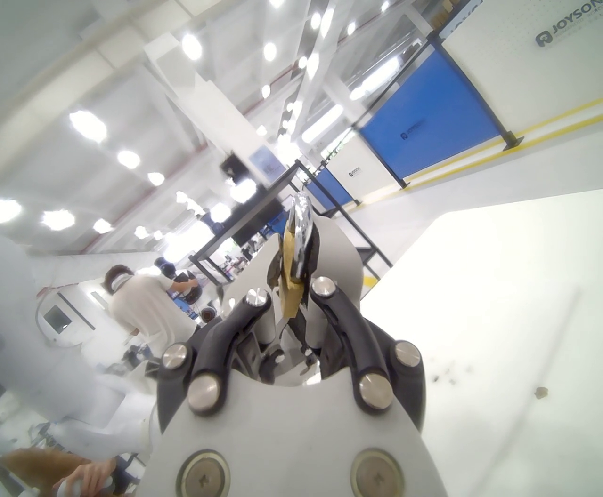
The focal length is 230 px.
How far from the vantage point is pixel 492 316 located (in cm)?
31.5

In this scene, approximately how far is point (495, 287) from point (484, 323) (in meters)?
0.07

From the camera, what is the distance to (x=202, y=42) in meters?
2.72

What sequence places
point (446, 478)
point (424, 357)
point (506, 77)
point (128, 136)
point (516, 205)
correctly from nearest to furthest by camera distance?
1. point (446, 478)
2. point (424, 357)
3. point (516, 205)
4. point (506, 77)
5. point (128, 136)

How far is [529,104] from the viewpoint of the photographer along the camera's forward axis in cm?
155.6

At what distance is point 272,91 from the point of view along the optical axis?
178.74 inches

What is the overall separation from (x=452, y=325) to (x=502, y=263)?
14.0 centimetres

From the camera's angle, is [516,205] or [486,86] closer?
[516,205]

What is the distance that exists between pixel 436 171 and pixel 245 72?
337.3 centimetres

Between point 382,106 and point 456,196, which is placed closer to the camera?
point 456,196

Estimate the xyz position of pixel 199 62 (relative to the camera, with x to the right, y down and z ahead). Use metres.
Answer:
(-1.312, -2.410, 2.935)

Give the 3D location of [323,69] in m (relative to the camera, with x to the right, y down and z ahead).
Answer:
(0.531, -3.328, 4.286)

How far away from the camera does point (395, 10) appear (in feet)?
13.29

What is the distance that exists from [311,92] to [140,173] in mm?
3780

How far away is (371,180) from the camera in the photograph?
148.98 inches

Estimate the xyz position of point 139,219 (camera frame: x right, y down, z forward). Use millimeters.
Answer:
(-3478, -462, 4929)

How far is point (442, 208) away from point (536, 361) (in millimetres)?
2160

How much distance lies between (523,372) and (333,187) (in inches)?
179.13

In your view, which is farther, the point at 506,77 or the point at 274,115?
the point at 274,115

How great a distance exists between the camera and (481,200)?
65.09 inches

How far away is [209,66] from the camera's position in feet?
10.19

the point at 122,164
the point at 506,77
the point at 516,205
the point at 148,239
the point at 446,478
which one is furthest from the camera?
the point at 148,239

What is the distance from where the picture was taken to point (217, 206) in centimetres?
566.8
